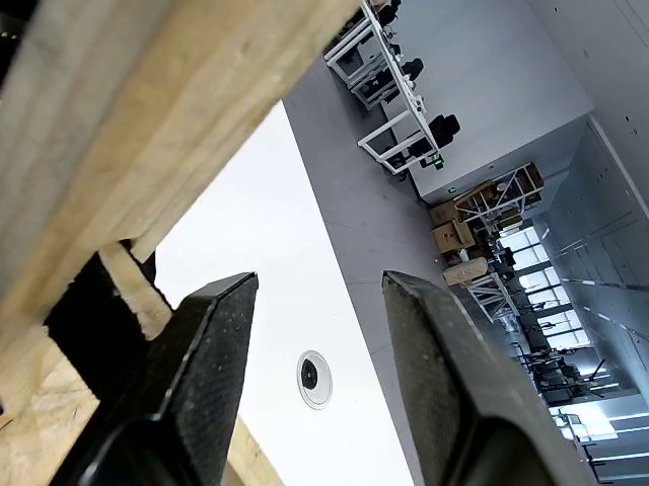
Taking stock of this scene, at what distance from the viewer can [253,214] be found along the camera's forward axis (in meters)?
0.31

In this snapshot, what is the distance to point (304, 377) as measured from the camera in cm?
27.7

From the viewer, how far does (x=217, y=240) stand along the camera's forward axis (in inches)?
10.18

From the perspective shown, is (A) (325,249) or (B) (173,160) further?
(A) (325,249)

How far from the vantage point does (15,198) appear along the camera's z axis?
5.6 centimetres

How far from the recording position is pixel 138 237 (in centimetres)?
7.4

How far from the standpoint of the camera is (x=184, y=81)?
5.1cm

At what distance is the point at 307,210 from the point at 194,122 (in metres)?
0.33

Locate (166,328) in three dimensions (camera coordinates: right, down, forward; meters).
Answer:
(-0.032, 0.014, 0.064)

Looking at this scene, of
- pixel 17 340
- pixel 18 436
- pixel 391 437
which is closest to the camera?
pixel 17 340

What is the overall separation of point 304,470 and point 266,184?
27.3 centimetres

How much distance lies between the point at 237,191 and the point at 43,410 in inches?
8.77

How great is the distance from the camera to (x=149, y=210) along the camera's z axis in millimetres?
69

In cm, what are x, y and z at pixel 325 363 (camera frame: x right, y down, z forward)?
(0.4, 10.0, 30.5)

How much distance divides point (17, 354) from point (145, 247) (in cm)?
4.5

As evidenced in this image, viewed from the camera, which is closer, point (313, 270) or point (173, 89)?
point (173, 89)

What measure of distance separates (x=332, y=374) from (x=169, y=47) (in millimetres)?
301

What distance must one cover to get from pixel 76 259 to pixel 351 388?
30.1 centimetres

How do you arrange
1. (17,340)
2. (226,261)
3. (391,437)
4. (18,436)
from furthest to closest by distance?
1. (391,437)
2. (226,261)
3. (18,436)
4. (17,340)

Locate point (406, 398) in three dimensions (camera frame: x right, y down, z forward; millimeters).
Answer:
(21, 34, 78)

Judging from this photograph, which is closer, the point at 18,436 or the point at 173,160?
the point at 173,160

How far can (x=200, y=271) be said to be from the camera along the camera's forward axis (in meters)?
0.23

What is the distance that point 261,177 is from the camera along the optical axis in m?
0.34
